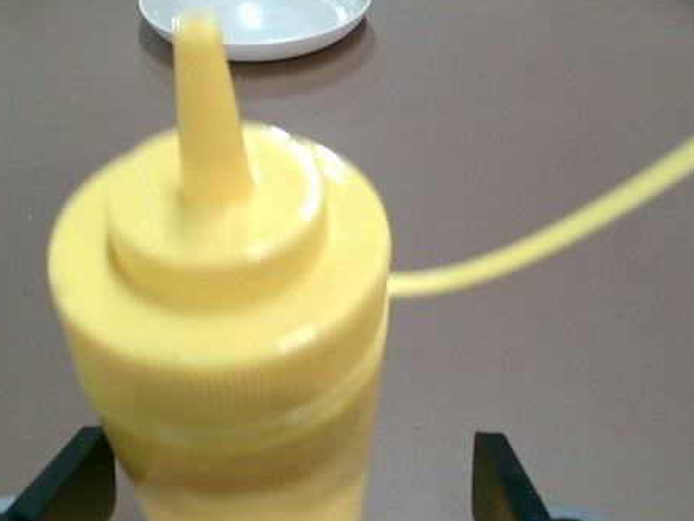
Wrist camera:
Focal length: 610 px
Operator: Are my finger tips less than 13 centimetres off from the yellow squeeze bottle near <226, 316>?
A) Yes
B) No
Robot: A)
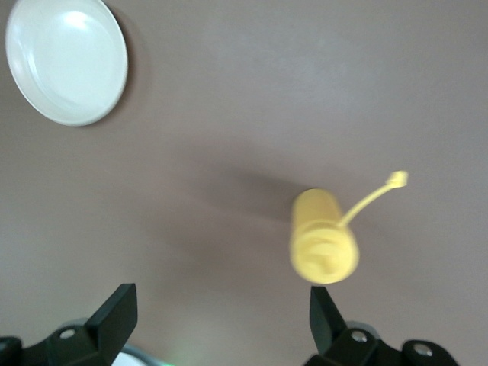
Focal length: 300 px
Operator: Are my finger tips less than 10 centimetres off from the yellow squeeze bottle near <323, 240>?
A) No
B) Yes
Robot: A)
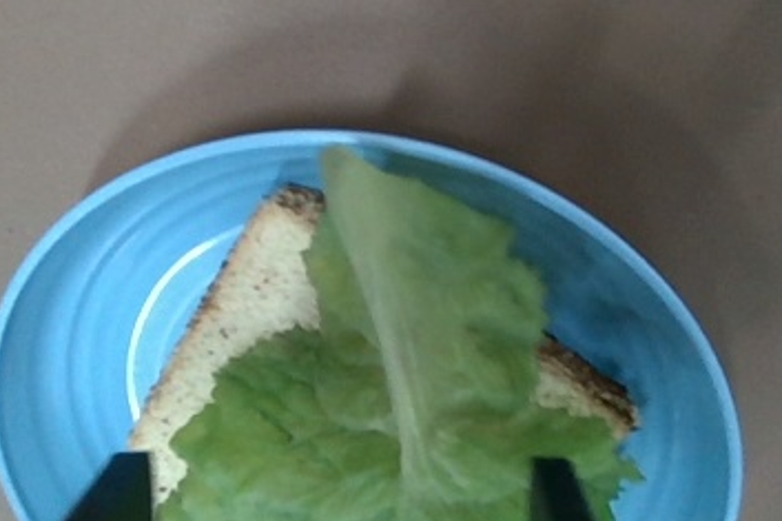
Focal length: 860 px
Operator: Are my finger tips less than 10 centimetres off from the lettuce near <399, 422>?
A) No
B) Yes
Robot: B)
